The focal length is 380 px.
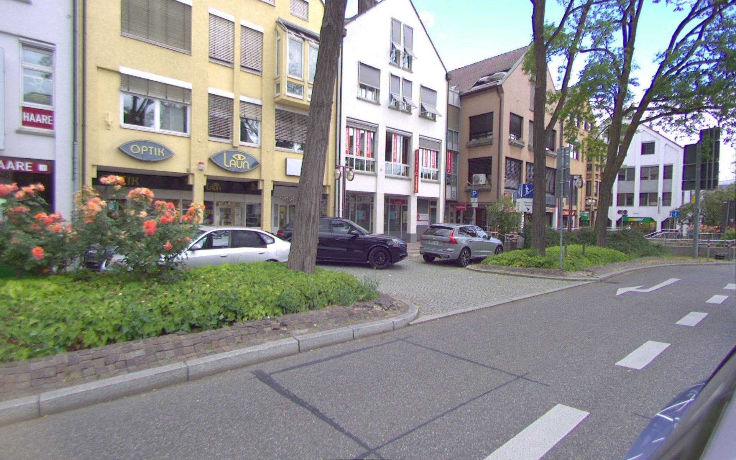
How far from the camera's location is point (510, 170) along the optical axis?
31329 millimetres

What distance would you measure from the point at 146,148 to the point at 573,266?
52.6 feet

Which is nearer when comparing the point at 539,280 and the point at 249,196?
the point at 539,280

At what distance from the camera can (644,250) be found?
18566mm

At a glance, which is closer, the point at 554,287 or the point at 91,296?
the point at 91,296

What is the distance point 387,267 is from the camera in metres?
13.3

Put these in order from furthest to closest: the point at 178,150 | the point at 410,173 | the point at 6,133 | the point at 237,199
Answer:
the point at 410,173
the point at 237,199
the point at 178,150
the point at 6,133

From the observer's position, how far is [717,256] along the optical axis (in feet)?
62.9

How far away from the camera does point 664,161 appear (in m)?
48.9

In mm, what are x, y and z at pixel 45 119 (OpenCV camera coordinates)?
(-11000, -3540, 13155)

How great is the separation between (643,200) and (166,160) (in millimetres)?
57230

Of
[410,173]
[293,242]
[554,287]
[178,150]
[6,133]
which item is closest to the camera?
[293,242]

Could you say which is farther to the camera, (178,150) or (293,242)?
(178,150)

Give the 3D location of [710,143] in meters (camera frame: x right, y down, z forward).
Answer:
(15.90, -3.59, 17.39)

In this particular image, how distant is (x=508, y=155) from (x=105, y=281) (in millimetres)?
28556

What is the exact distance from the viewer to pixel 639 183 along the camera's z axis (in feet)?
167

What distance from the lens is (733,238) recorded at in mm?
20131

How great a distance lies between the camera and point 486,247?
1611 cm

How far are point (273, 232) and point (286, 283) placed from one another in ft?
15.5

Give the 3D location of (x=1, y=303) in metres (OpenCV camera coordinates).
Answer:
(-3.84, 0.80, 4.04)

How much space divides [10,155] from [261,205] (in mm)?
9073

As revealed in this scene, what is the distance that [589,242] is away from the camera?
56.2 feet

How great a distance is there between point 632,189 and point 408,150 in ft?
139
